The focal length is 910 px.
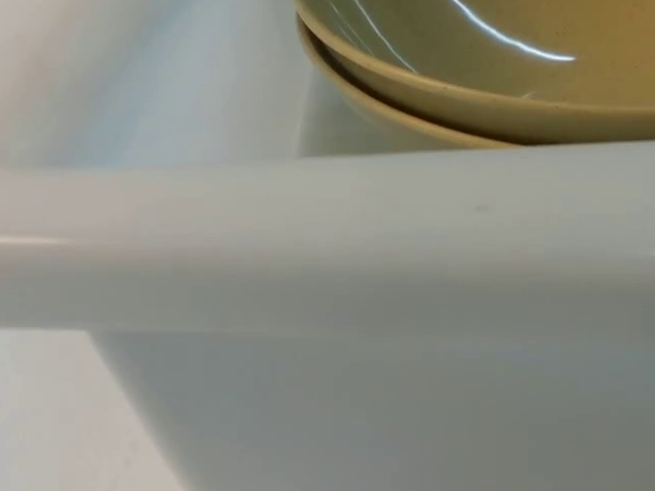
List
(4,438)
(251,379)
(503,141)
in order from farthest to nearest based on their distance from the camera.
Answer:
1. (4,438)
2. (503,141)
3. (251,379)

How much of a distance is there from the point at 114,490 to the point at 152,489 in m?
0.012

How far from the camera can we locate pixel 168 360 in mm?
177

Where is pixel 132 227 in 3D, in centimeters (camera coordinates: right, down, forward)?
(-2.7, -0.3, 13.1)

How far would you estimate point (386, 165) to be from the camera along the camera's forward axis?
0.134m

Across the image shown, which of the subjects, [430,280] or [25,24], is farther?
[25,24]

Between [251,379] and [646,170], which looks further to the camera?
[251,379]

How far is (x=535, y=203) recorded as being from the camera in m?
0.122

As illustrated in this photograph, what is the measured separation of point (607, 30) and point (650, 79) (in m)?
0.031

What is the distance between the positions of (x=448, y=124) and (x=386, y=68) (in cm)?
2.3

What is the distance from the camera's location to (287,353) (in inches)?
6.75

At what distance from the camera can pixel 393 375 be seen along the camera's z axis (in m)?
0.173

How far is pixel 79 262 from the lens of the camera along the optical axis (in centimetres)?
13.1

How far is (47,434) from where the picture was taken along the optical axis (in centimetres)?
31.6

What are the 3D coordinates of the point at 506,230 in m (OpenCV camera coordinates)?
(0.024, -0.002, 0.119)

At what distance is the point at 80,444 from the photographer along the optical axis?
0.310 metres

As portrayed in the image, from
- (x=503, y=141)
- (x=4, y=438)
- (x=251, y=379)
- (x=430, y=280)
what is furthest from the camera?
(x=4, y=438)

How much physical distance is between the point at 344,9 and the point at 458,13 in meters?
0.069

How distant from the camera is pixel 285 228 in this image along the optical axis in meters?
0.126

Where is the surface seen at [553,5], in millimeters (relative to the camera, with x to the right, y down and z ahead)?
(95, -102, 378)

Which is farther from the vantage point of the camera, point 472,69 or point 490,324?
point 472,69
